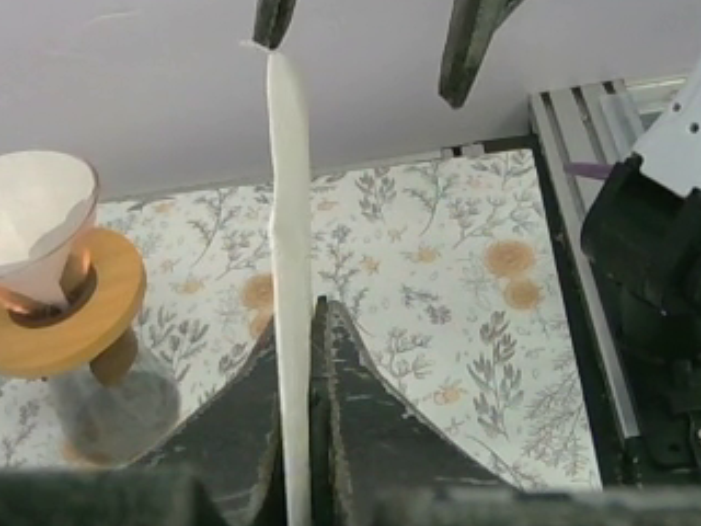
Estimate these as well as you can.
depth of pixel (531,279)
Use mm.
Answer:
676
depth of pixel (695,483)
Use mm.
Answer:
534
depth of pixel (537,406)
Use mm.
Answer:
597
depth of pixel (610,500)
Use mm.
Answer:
34
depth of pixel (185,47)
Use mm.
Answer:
786
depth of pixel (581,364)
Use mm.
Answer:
614
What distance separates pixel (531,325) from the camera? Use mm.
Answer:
646
